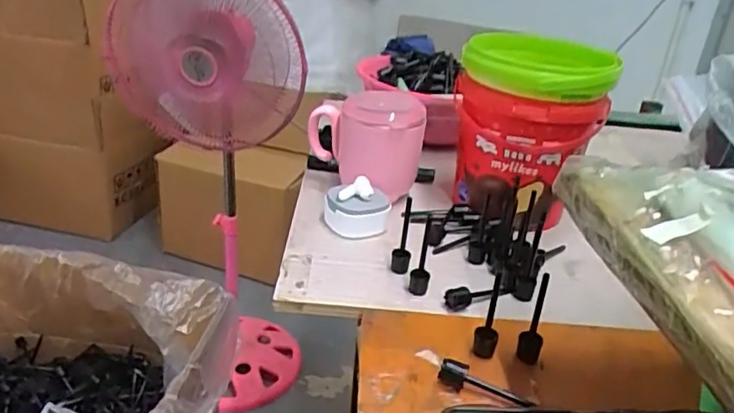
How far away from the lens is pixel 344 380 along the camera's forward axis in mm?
1333

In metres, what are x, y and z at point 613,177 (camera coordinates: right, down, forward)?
(0.131, -0.015, 0.318)

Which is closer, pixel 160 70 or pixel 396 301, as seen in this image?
pixel 396 301

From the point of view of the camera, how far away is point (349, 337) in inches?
58.10

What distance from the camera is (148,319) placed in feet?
2.731

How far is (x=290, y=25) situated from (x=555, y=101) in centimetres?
56.2

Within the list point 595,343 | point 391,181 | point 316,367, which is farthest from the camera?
point 316,367

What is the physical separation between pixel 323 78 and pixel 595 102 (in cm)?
109.6

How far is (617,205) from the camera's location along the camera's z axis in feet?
0.963

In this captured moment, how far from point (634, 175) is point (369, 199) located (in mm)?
242

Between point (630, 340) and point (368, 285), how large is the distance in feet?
0.609

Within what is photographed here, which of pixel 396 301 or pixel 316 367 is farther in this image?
pixel 316 367

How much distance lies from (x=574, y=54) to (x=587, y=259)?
18.5 centimetres

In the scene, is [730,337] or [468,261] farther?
[468,261]

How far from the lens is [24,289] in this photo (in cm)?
94.1

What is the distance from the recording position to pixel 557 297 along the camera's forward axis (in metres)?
0.476

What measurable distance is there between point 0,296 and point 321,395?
0.653 metres

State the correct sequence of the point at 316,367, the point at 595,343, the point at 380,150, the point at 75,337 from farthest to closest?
the point at 316,367, the point at 75,337, the point at 380,150, the point at 595,343

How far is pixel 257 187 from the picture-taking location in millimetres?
1582

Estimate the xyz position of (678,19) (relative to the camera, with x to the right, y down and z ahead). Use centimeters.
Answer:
(81.3, -48.8, 156.7)

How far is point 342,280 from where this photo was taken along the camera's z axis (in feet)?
1.498

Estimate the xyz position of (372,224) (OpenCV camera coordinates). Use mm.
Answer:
(5, 15, 514)

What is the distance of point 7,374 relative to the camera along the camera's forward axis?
3.098 ft
